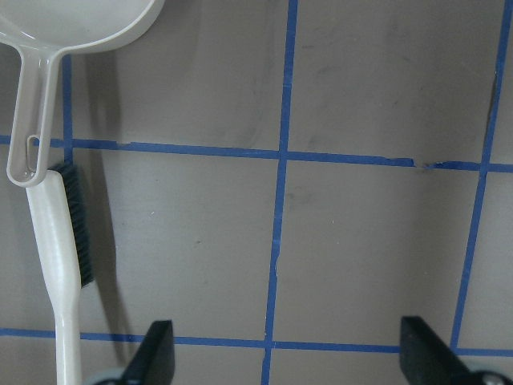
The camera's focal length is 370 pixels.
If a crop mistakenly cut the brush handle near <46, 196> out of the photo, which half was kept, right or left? right
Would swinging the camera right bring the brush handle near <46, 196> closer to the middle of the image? no
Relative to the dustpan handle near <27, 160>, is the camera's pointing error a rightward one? yes
